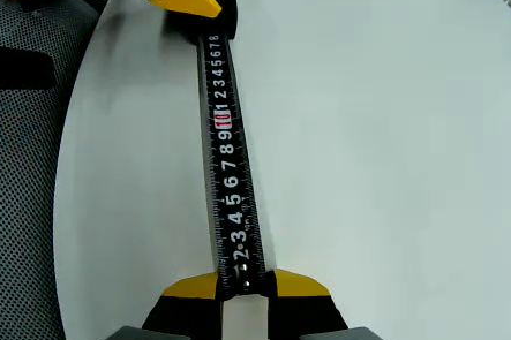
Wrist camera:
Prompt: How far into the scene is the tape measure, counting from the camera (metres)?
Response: 0.122 metres

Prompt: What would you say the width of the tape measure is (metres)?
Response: 0.022 metres

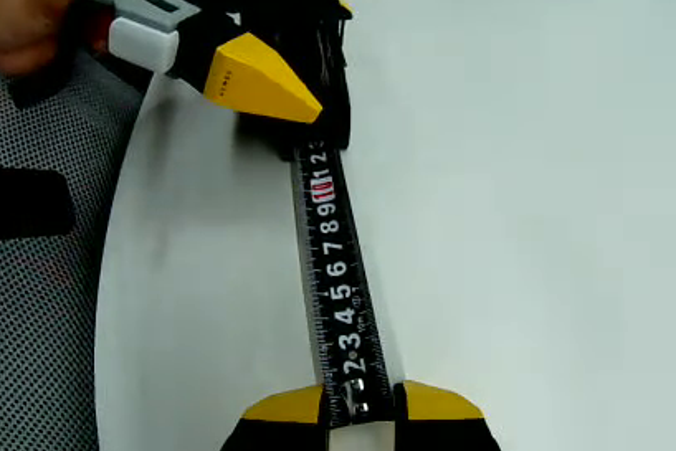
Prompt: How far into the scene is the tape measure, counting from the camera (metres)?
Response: 0.112 metres

